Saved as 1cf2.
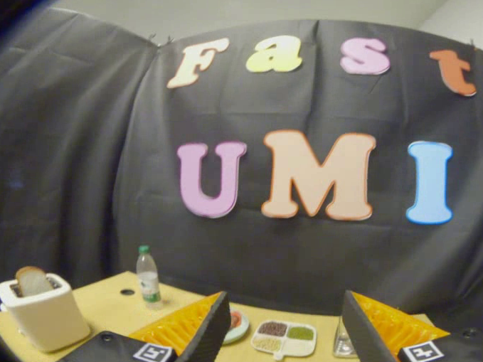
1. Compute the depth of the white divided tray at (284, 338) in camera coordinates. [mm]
437 millimeters
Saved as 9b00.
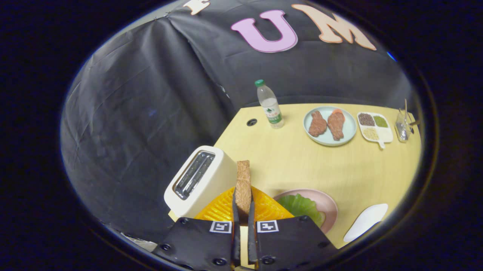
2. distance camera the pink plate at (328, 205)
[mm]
201 millimeters
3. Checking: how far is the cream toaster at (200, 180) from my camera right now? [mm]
232 millimeters
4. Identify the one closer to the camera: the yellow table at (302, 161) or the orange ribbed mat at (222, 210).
the orange ribbed mat
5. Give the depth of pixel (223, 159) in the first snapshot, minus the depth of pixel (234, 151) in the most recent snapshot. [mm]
262 millimeters
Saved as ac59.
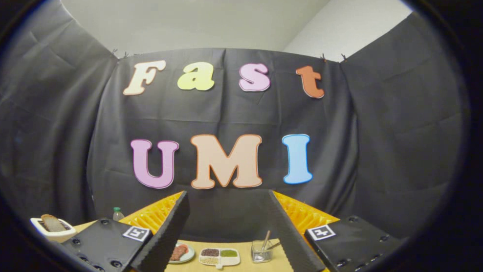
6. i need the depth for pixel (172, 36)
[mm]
1579 millimeters
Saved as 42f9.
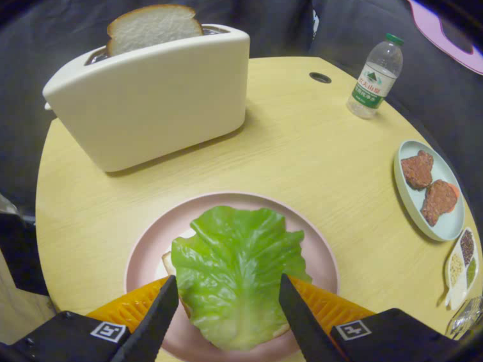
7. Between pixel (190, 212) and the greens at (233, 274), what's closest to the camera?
the greens at (233, 274)
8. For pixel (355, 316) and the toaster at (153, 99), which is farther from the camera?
the toaster at (153, 99)
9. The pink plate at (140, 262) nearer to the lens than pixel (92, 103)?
no
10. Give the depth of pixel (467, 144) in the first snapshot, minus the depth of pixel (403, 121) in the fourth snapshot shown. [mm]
85 millimeters
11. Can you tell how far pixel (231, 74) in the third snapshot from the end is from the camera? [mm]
605 millimeters
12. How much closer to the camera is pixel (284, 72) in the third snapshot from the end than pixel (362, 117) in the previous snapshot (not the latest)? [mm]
289 millimeters
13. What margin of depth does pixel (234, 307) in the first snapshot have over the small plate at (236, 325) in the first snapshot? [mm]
120 millimeters
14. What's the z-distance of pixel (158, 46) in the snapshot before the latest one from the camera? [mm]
1688 millimeters
